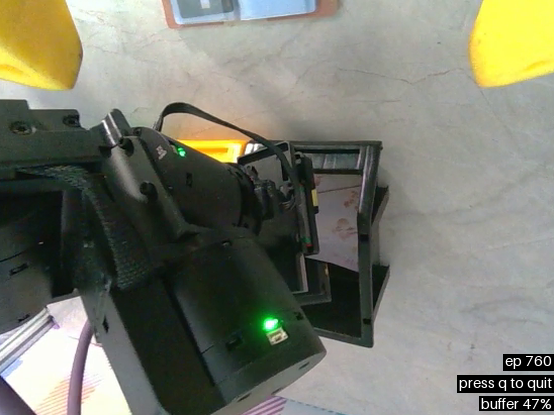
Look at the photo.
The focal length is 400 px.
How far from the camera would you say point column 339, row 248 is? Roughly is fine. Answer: around 0.41 meters
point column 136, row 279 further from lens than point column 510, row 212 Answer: no
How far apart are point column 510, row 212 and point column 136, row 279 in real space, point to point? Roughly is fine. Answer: around 0.31 meters
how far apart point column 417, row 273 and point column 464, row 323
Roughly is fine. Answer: around 0.08 meters
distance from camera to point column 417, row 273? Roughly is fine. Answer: around 0.39 meters
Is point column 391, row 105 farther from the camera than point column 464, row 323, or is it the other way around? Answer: point column 464, row 323
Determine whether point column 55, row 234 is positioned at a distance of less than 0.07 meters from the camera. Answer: no
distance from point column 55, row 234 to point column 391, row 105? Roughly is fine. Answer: around 0.26 meters
